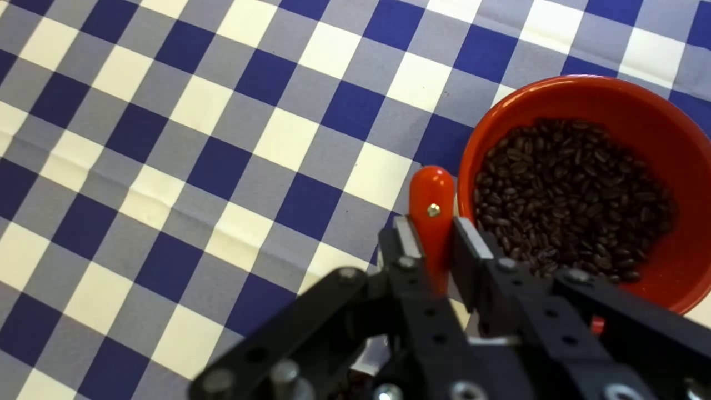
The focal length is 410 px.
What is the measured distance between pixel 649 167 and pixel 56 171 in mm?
469

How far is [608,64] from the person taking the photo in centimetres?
32.9

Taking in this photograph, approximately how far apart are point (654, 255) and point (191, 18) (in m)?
0.419

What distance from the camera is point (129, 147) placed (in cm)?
35.1

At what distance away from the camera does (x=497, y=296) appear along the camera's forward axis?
0.110m

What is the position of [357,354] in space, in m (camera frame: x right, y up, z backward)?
(0.001, -0.047, -0.123)

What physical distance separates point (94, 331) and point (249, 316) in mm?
124

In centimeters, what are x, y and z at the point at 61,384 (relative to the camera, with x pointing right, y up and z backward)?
(-22.4, -14.1, -31.2)

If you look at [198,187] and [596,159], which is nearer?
[596,159]

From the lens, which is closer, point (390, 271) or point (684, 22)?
point (390, 271)

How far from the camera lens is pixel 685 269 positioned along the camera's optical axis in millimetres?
254

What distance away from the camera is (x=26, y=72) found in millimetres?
377

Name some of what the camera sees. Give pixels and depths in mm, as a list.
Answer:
- bowl (675, 161): 273 mm
- spoon (432, 194): 159 mm

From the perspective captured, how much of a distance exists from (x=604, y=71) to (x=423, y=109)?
0.148 metres

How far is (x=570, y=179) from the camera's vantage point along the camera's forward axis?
0.984 feet

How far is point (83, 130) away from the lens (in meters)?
0.359

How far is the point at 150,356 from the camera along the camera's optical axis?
12.22 inches

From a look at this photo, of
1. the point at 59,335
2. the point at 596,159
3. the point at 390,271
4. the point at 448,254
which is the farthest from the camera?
the point at 59,335
